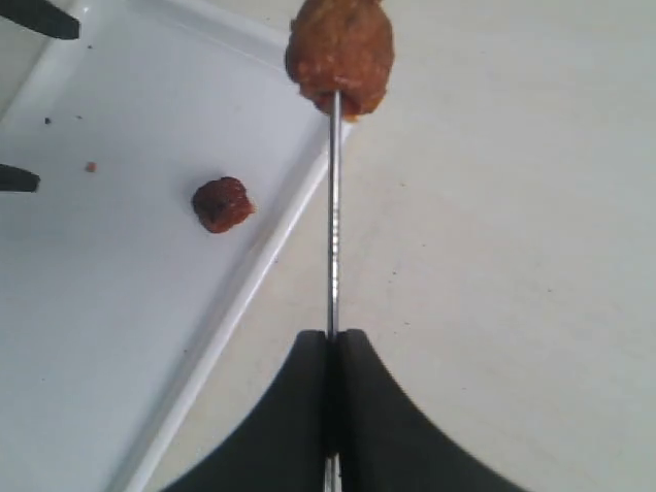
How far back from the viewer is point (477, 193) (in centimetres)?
20.8

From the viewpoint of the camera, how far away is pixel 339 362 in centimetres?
10.0

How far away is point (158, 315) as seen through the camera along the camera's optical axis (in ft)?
0.80

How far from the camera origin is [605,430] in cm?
18.0

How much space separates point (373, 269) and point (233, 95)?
0.376 feet

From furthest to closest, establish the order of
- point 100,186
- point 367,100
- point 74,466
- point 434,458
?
point 100,186, point 74,466, point 367,100, point 434,458

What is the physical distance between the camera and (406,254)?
0.21 meters

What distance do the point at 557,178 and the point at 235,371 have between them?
15.7 cm

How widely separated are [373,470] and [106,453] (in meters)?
0.21

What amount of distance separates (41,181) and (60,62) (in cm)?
7.0

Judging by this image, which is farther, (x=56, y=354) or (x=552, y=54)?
(x=56, y=354)

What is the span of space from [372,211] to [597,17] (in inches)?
4.75

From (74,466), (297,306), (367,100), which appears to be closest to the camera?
(367,100)

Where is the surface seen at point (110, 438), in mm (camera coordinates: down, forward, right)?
(89, 240, -100)

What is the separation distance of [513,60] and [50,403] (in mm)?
268

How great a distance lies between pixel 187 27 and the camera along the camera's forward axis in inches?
10.60

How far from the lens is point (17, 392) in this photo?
10.32 inches

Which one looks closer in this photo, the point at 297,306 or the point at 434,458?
the point at 434,458

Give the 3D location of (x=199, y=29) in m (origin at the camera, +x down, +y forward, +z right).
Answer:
(-0.114, 0.265, -0.068)

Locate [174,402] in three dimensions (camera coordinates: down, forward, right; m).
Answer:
(0.069, 0.229, -0.068)

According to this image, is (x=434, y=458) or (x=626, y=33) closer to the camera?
(x=434, y=458)

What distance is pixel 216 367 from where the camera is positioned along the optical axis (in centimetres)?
23.0

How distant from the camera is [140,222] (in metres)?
0.26
